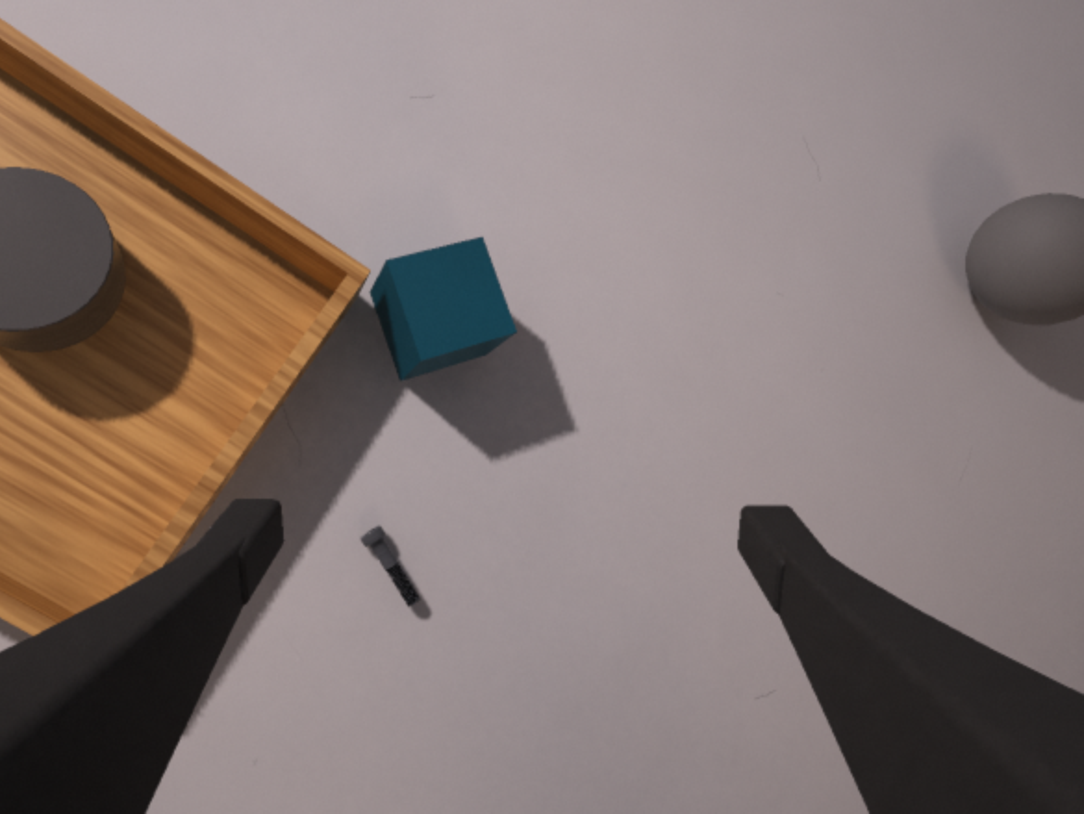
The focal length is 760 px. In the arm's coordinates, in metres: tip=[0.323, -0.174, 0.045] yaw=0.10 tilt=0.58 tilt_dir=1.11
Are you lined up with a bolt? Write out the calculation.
Bolt: pixel (390, 564)
Where the gripper would land: (388, 531)
Offset right in the picture: about 0.000 m
Offset up in the picture: about -0.011 m
Picture right, in the arm's axes = (cos(yaw), sin(yaw)) = (cos(0.10), sin(0.10)) = (0.995, 0.100)
Picture up, in the arm's axes = (-sin(yaw), cos(yaw)) = (-0.100, 0.995)
Move = offset right * picture right + offset up * picture up = 0.000 * (0.995, 0.100) + (-0.011) * (-0.100, 0.995) = (0.001, -0.011) m
Target = tip + move = (0.323, -0.174) + (0.001, -0.011) = (0.324, -0.185) m
Distance to move = sqrt(0.001^2 + (-0.011)^2) = 0.011 m
Lined up (within 0.02 m)? 0.011 < 0.02, so yes
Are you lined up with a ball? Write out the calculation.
Ball: pixel (1031, 260)
Where the gripper would land: (388, 531)
Offset right in the picture: about 0.252 m
Offset up in the picture: about 0.111 m
Picture right, in the arm's axes = (cos(yaw), sin(yaw)) = (cos(0.10), sin(0.10)) = (0.995, 0.100)
Picture up, in the arm's axes = (-sin(yaw), cos(yaw)) = (-0.100, 0.995)
Move = offset right * picture right + offset up * picture up = 0.252 * (0.995, 0.100) + 0.111 * (-0.100, 0.995) = (0.240, 0.136) m
Target = tip + move = (0.323, -0.174) + (0.240, 0.136) = (0.563, -0.038) m
Distance to move = sqrt(0.240^2 + 0.136^2) = 0.276 m
Lined up (within 0.02 m)? 0.276 >= 0.02, so no
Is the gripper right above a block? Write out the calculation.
Block: pixel (441, 306)
Where the gripper would land: (388, 531)
Offset right in the picture: about 0.008 m
Offset up in the picture: about 0.068 m
Picture right, in the arm's axes = (cos(yaw), sin(yaw)) = (cos(0.10), sin(0.10)) = (0.995, 0.100)
Picture up, in the arm's axes = (-sin(yaw), cos(yaw)) = (-0.100, 0.995)
Move = offset right * picture right + offset up * picture up = 0.008 * (0.995, 0.100) + 0.068 * (-0.100, 0.995) = (0.001, 0.068) m
Target = tip + move = (0.323, -0.174) + (0.001, 0.068) = (0.324, -0.106) m
Distance to move = sqrt(0.001^2 + 0.068^2) = 0.068 m
Lined up (within 0.02 m)? 0.068 >= 0.02, so no
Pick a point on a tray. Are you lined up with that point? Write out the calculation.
Tray: pixel (113, 408)
Where the gripper would land: (388, 531)
Offset right in the picture: about -0.086 m
Offset up in the picture: about 0.035 m
Picture right, in the arm's axes = (cos(yaw), sin(yaw)) = (cos(0.10), sin(0.10)) = (0.995, 0.100)
Picture up, in the arm's axes = (-sin(yaw), cos(yaw)) = (-0.100, 0.995)
Move = offset right * picture right + offset up * picture up = -0.086 * (0.995, 0.100) + 0.035 * (-0.100, 0.995) = (-0.089, 0.026) m
Target = tip + move = (0.323, -0.174) + (-0.089, 0.026) = (0.234, -0.148) m
Distance to move = sqrt((-0.089)^2 + 0.026^2) = 0.093 m
Lined up (within 0.02 m)? 0.093 >= 0.02, so no
